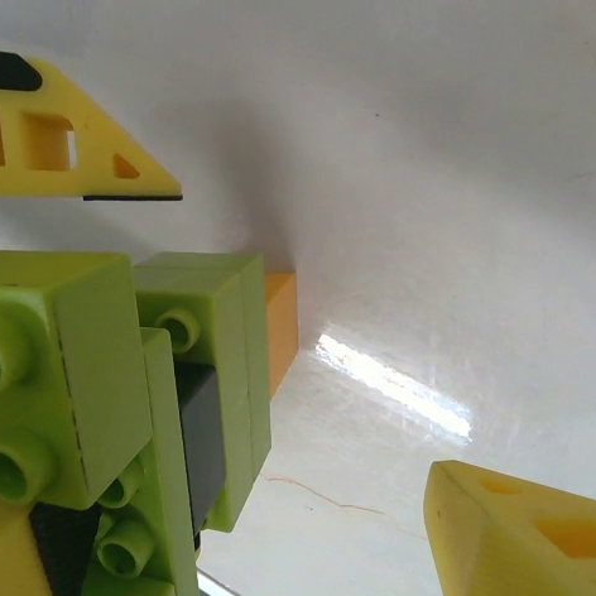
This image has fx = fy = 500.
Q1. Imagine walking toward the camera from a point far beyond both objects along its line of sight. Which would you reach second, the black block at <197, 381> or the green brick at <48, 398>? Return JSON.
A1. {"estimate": "the green brick"}

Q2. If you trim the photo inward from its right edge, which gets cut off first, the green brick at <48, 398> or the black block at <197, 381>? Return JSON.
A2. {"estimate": "the black block"}

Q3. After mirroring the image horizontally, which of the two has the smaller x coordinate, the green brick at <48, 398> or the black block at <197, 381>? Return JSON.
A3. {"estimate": "the black block"}

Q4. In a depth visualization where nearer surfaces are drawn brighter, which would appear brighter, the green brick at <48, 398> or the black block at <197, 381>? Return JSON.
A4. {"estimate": "the green brick"}

